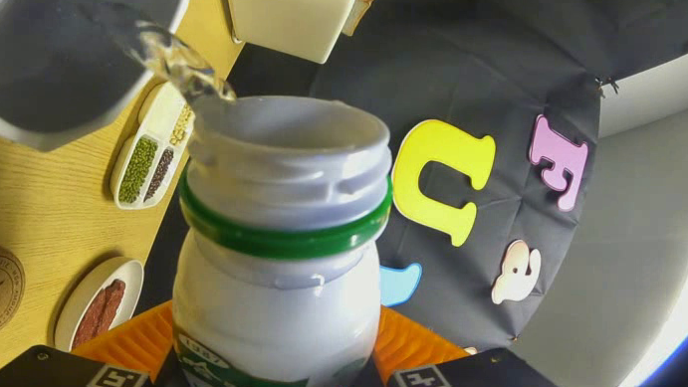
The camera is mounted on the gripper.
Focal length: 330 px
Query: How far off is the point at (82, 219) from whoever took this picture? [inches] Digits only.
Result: 9.2
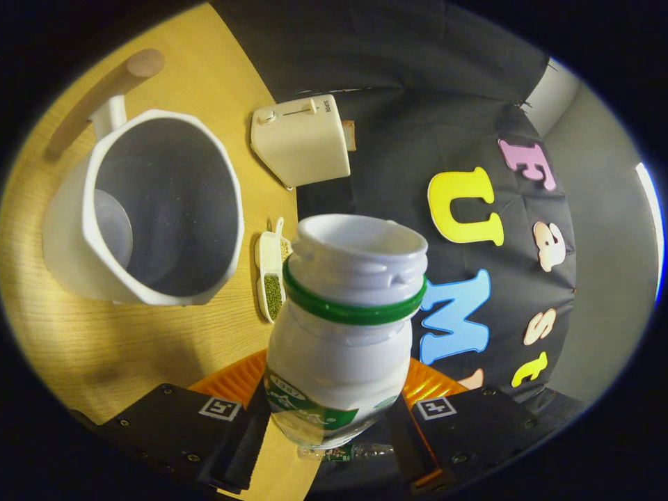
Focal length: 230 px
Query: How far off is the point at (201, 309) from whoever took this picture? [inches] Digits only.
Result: 7.5
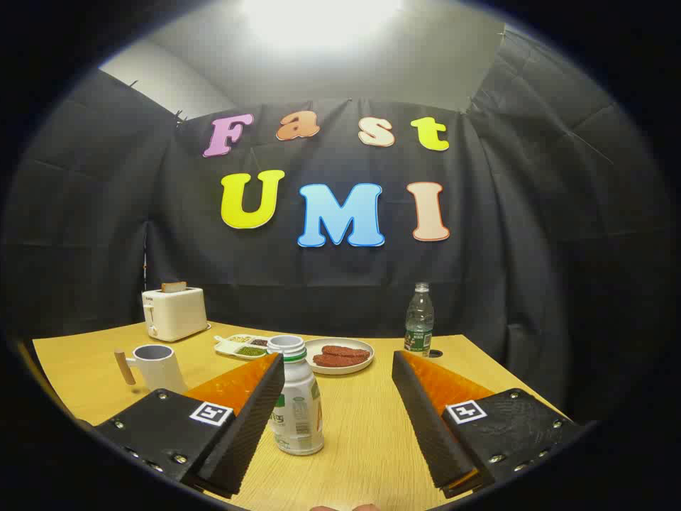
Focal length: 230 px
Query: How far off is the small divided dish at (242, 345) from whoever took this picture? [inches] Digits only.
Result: 21.8
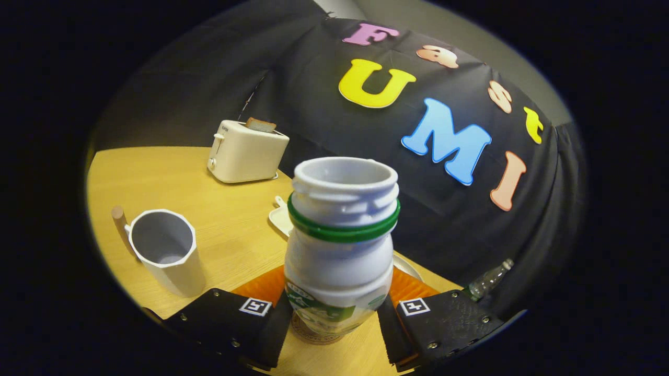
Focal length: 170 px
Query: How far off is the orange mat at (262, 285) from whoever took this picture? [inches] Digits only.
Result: 3.5
